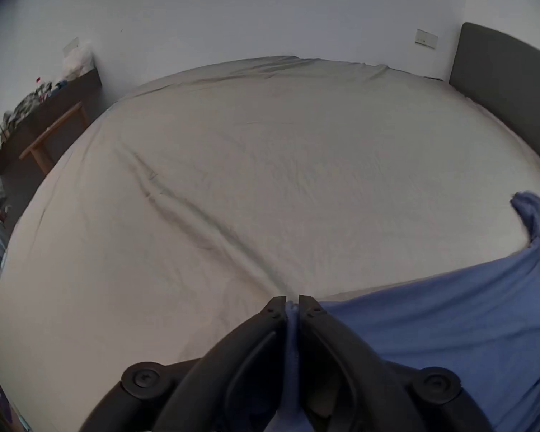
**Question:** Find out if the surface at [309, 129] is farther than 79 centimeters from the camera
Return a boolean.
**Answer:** false

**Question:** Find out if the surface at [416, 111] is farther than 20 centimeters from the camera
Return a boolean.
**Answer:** true

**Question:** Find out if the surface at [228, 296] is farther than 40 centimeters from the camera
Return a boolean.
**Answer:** false

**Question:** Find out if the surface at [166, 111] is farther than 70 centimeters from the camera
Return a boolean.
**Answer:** false

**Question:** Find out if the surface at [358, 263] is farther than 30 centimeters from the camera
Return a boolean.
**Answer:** false

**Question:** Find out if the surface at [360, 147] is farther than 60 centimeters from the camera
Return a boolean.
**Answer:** false

